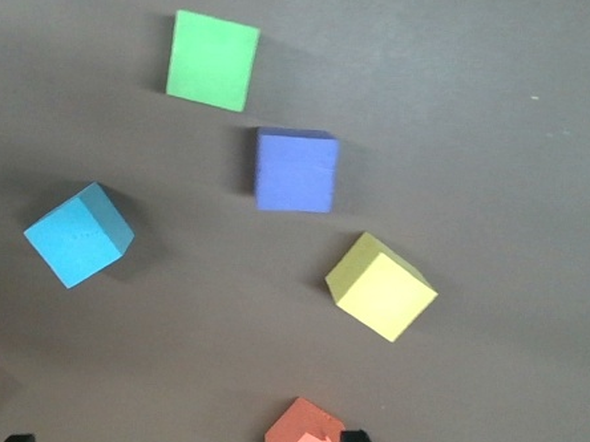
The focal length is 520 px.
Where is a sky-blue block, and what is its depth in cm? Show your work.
Position in the image: (83, 235)
Edges: (46, 261), (117, 213)
Apparent size = √((117 − 46)² + (261 − 213)²) = 86 px
Actual size ≈ 7.4 cm
Depth = focal length × actual size / apparent size = 520 × 7.4 / 86 = 44.7 cm
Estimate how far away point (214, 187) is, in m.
0.463
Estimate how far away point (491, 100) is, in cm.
42.8
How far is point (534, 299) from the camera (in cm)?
48.8
